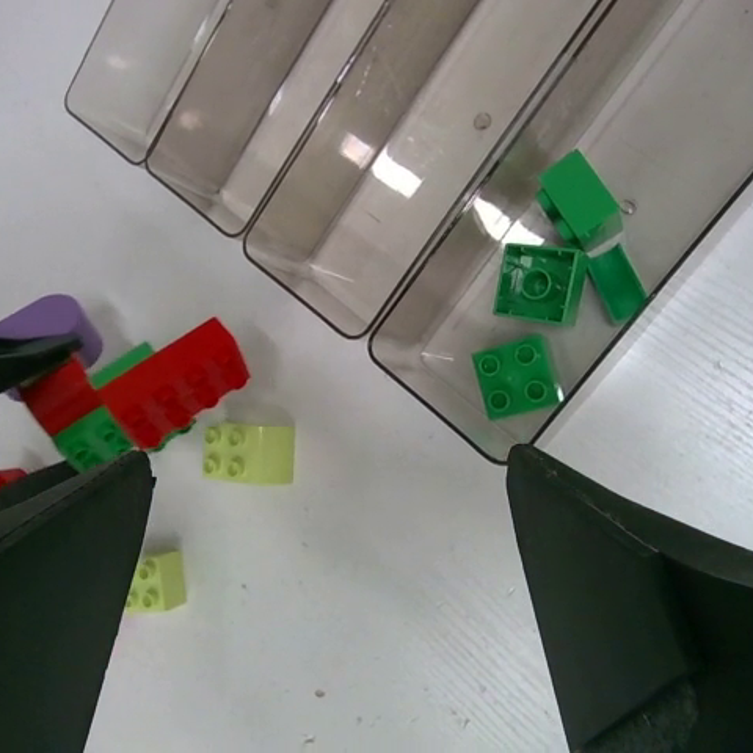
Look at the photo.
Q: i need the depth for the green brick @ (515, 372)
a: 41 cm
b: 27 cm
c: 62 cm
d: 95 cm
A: b
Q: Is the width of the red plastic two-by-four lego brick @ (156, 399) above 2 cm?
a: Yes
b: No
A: a
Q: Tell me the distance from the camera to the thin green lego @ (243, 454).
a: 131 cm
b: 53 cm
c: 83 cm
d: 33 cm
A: d
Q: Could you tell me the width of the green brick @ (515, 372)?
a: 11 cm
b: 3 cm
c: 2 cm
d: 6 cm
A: b
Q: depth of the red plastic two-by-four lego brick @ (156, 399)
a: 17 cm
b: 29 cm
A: b
